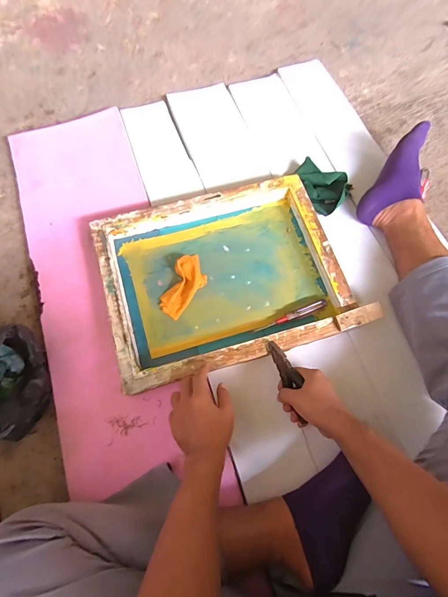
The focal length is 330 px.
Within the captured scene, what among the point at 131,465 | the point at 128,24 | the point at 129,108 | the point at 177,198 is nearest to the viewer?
the point at 131,465

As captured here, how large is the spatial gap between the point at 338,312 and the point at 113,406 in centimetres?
45.7

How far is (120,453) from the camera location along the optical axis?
0.58 meters

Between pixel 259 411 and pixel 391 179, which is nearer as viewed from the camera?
pixel 259 411

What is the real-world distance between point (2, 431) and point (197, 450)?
0.29 metres

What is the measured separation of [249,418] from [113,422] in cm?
24.5

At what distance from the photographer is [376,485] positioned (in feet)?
1.39

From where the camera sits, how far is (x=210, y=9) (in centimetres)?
94.6

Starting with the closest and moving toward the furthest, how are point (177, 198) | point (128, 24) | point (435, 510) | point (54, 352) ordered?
point (435, 510) → point (54, 352) → point (177, 198) → point (128, 24)

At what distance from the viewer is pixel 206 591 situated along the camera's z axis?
0.35 metres

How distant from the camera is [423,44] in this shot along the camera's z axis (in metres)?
0.92

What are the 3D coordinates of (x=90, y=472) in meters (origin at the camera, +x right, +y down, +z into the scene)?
(-0.225, 0.293, 0.562)

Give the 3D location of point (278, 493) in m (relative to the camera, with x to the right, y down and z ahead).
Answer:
(0.092, 0.333, 0.572)

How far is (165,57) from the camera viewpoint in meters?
0.88

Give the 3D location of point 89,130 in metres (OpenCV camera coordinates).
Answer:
(-0.321, -0.401, 0.799)

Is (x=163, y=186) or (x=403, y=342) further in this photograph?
(x=163, y=186)

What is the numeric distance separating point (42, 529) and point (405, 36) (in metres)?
1.34

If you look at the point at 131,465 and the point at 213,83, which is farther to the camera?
the point at 213,83

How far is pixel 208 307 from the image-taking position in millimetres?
673

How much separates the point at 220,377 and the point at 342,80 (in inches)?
32.89

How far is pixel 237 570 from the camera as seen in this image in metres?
0.48

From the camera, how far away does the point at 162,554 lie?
14.28 inches

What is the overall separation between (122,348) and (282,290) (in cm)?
33.2
